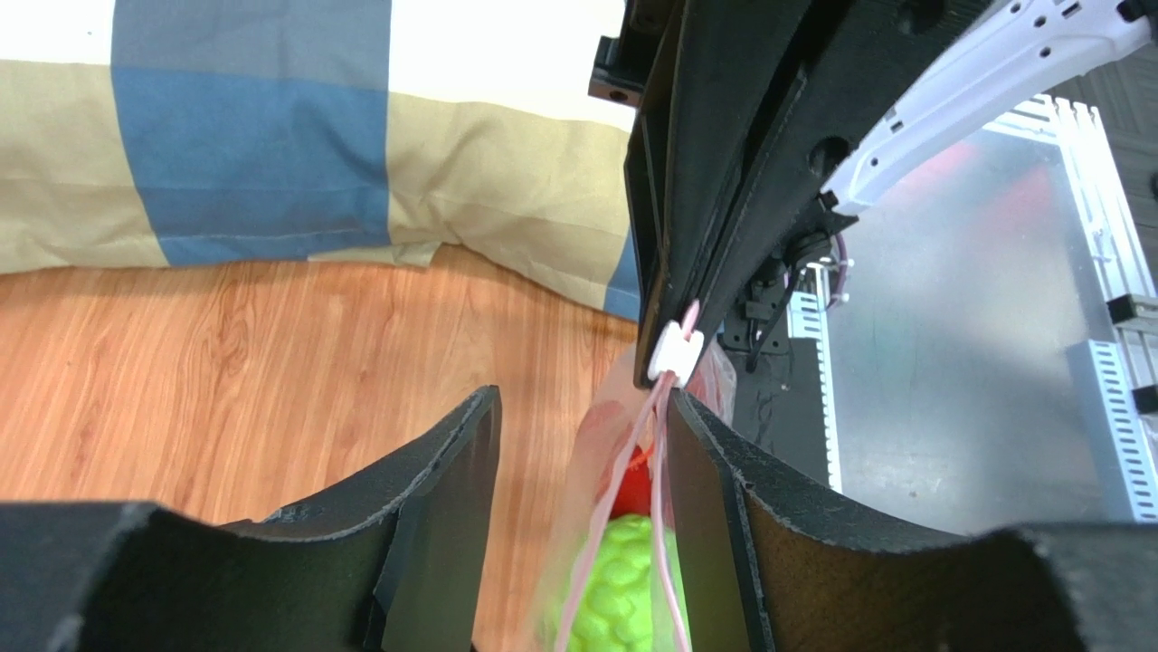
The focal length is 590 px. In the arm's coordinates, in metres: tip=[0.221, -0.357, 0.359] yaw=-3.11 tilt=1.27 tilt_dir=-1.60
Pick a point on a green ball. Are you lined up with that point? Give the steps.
Green ball: pixel (612, 618)
Spot straight below the gripper: (505, 520)
Gap right in the image ≈ 0.030 m
Gap up in the image ≈ -0.055 m
Image right, in the arm's axes = (cos(yaw), sin(yaw)) = (cos(-3.11), sin(-3.11)) = (-1.000, -0.032)
Image up, in the arm's axes = (-sin(yaw), cos(yaw)) = (0.032, -1.000)
Move = gap right · image right + gap up · image up = 0.030 · (-1.000, -0.032) + (-0.055) · (0.032, -1.000) = (-0.032, 0.054) m
Goal = tip + move = (0.221, -0.357) + (-0.032, 0.054) = (0.189, -0.303) m
Length of the move = √((-0.032)² + 0.054²) = 0.063 m
Lined up (within 0.02 m)? 0.063 ≥ 0.02, so no
